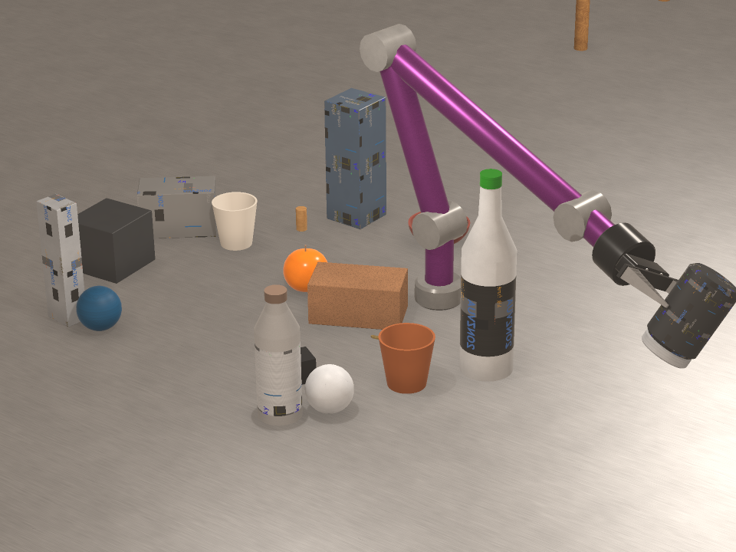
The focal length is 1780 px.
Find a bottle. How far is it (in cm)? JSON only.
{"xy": [487, 289], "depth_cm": 242.0}
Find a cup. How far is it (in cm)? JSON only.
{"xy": [234, 219], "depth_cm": 282.5}
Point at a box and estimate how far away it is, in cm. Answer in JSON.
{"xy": [115, 239], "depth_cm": 273.0}
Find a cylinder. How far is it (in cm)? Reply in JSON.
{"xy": [301, 218], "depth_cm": 290.9}
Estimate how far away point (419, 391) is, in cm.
246.5
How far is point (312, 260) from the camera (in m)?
2.696
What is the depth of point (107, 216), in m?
2.773
